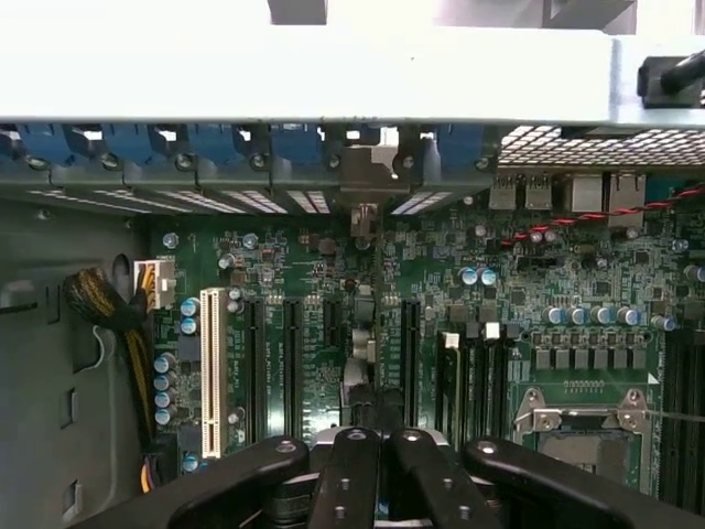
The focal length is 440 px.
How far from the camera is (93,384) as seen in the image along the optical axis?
18.9 centimetres

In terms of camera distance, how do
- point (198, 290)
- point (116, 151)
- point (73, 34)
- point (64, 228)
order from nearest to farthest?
1. point (73, 34)
2. point (116, 151)
3. point (64, 228)
4. point (198, 290)

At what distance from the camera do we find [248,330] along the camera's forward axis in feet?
0.743

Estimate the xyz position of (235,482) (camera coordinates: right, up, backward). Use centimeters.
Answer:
(-2.3, -4.2, -8.6)

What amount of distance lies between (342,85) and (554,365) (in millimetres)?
204

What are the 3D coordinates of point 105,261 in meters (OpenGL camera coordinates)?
(-0.112, 0.004, -0.197)

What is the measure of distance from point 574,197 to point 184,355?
20.8cm

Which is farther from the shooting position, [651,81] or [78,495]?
[78,495]

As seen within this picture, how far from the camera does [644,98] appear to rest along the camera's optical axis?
7.9 centimetres

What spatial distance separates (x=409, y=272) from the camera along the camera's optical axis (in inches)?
9.06

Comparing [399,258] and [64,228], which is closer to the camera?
[64,228]

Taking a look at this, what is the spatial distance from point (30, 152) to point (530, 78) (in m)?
0.123

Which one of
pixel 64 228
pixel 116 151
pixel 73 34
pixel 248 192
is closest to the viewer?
pixel 73 34

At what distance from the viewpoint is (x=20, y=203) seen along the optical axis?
14.5 cm

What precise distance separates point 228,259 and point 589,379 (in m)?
0.203

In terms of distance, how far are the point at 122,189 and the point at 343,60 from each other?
87 mm

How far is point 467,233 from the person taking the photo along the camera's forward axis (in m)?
0.230

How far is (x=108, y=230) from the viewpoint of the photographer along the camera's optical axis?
199 millimetres

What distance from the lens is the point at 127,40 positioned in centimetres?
7.5

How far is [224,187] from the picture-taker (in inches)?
5.01

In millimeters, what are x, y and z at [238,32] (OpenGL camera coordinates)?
(-20, 42, -76)

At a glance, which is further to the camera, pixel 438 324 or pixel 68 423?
pixel 438 324

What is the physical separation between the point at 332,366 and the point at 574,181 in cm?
15.0
